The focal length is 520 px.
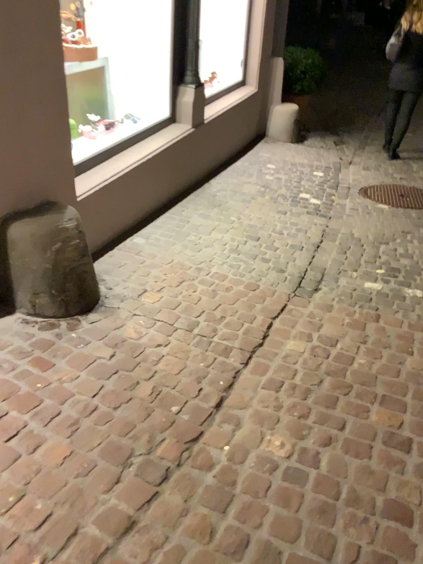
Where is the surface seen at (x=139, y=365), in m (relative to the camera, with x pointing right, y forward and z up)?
(-0.29, 2.10, -0.34)

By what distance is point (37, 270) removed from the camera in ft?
7.37

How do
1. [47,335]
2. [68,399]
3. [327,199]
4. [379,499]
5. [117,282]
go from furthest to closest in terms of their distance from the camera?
[327,199]
[117,282]
[47,335]
[68,399]
[379,499]

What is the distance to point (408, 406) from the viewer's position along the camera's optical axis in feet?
6.46

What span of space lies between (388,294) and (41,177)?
188 cm

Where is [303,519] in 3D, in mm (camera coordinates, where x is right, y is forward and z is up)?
(264, 1490, -682)

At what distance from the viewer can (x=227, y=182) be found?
4504mm

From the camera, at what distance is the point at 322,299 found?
8.98 feet

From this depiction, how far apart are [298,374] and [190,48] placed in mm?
2892

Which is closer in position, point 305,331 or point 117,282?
point 305,331

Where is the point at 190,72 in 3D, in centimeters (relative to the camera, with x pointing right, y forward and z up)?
(-16, 401, 164)

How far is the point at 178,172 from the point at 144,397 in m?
2.47

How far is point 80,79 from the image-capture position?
3.96m

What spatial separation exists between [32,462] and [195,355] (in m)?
0.80

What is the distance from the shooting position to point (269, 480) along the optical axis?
162 centimetres

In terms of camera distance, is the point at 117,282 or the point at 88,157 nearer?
the point at 117,282

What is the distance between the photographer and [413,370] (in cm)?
219

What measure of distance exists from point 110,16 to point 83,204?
192cm

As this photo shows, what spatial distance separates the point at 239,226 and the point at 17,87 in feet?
6.05

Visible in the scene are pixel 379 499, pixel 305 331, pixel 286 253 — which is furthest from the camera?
pixel 286 253

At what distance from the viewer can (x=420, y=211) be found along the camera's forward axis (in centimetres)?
416

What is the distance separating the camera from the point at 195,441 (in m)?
1.76
